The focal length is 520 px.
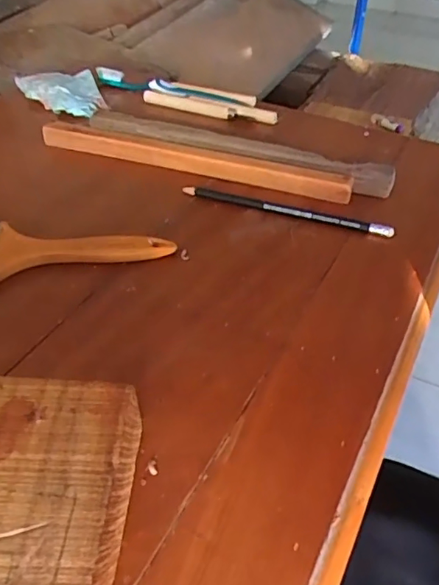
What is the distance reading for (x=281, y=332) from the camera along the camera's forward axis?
0.332 metres

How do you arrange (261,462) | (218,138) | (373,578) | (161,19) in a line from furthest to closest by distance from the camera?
(161,19) > (218,138) > (373,578) > (261,462)

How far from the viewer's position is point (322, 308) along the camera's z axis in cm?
35.0

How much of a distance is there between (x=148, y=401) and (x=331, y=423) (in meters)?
0.104

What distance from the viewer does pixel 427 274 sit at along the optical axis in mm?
380

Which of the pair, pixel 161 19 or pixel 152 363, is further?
pixel 161 19

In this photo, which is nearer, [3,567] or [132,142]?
[3,567]

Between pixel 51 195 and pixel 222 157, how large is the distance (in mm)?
152

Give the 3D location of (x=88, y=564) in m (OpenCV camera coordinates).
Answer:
(-0.048, 0.101, 0.187)

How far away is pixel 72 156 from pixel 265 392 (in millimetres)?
332

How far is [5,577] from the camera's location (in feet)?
0.603

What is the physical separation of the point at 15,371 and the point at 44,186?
21.1 centimetres

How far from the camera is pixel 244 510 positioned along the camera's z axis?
0.795 feet

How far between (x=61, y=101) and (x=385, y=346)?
43.7 centimetres

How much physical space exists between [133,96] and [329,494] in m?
0.512

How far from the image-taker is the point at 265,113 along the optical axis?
562 millimetres

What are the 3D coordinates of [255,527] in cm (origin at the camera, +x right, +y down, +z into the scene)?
(1.7, 11.0, 23.6)

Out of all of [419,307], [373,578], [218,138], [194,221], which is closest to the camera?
[373,578]

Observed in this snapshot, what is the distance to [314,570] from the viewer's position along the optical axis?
225mm

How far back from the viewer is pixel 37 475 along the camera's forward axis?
0.703 feet

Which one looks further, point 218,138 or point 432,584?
point 218,138

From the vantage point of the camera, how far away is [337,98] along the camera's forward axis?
4.001 feet

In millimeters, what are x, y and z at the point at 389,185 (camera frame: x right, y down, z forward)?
(146, -92, 447)
